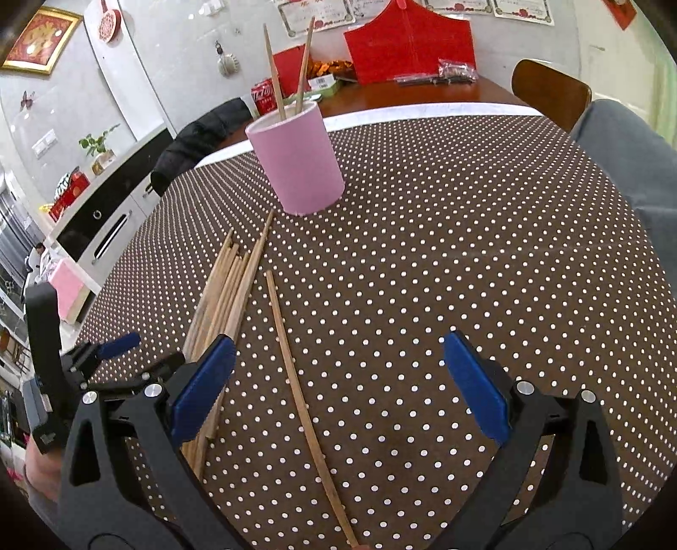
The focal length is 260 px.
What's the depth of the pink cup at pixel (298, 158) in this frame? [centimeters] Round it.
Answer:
24 centimeters.
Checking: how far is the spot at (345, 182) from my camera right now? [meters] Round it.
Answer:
0.31 meters.
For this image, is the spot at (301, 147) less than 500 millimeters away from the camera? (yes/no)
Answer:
Yes.
